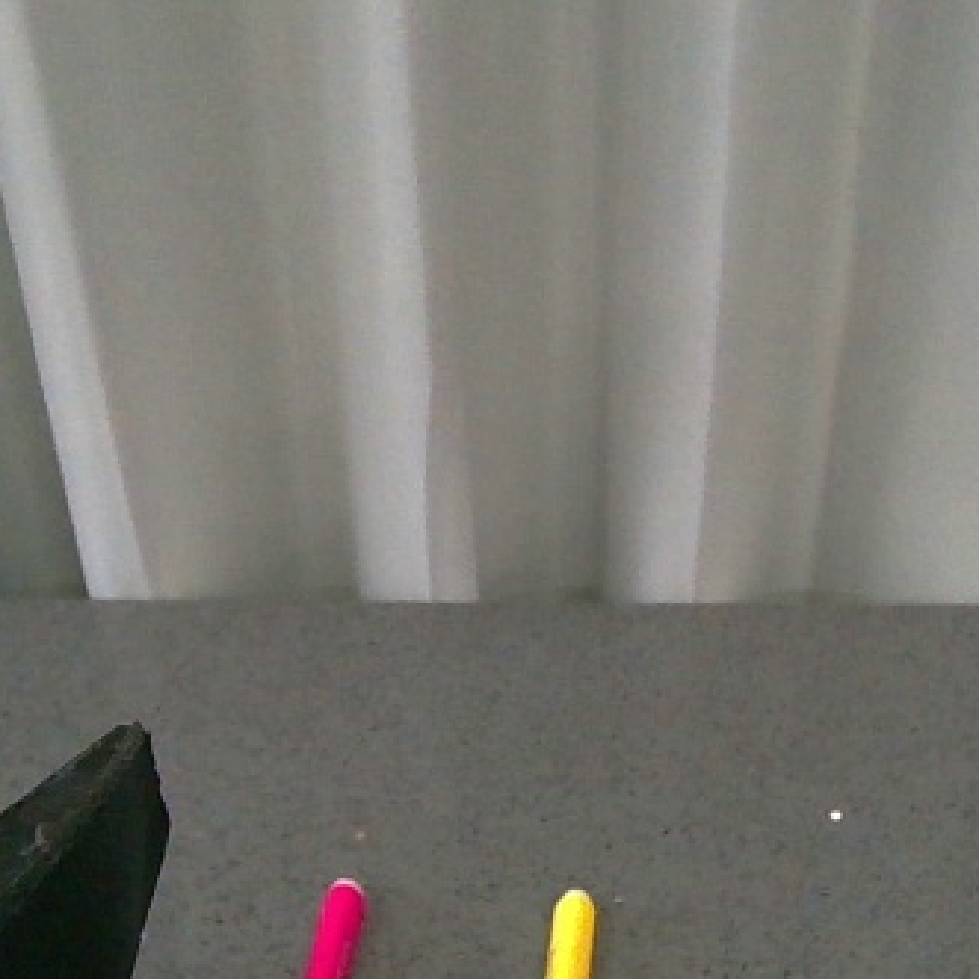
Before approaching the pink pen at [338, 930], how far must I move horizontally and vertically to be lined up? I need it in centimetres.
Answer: Left by 7.9 cm and down by 28.6 cm.
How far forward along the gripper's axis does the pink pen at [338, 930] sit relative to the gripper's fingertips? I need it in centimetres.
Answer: 22.2 cm.
